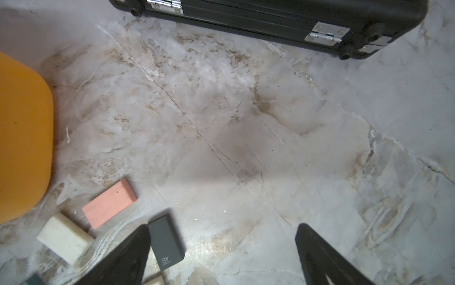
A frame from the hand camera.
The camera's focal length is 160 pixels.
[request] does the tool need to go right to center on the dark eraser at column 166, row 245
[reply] No
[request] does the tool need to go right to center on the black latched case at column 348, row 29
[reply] Yes
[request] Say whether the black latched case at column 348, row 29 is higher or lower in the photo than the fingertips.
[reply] Higher
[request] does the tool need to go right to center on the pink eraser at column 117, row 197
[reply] No
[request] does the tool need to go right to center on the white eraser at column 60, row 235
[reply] No
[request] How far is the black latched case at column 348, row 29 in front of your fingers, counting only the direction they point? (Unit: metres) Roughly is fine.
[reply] 0.12 metres
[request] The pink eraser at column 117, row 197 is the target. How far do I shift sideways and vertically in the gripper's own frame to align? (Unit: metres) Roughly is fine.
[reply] Left: 0.11 metres, down: 0.03 metres
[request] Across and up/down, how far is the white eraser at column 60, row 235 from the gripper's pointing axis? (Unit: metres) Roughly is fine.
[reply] Left: 0.16 metres, down: 0.06 metres
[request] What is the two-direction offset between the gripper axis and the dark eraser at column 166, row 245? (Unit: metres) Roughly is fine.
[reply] Left: 0.06 metres, down: 0.07 metres
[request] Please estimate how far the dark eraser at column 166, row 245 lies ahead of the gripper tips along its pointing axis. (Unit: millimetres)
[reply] 36 millimetres
